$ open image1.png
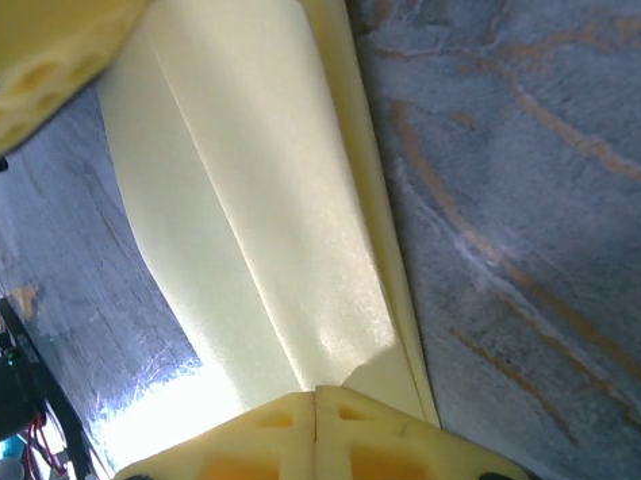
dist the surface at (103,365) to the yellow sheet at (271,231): 7.1 in
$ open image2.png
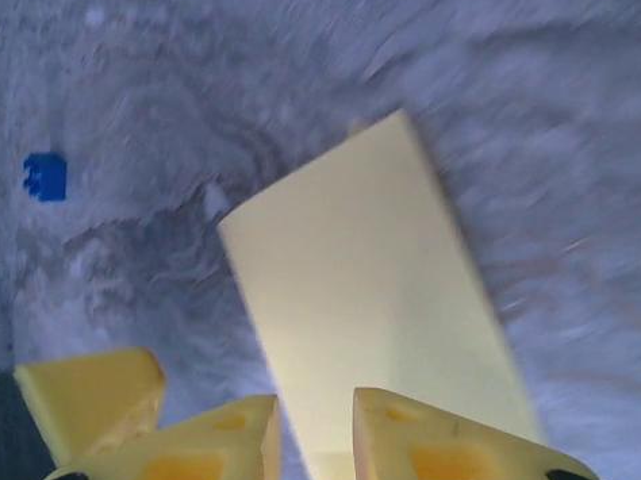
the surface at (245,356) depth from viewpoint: 10.0 in
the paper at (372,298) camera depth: 7.4 in
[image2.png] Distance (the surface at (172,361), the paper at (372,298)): 6.8 in
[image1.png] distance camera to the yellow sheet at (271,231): 3.6 in
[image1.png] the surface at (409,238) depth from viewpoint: 2.7 in
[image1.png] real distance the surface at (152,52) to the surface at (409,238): 2.7 in
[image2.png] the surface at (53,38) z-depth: 15.9 in
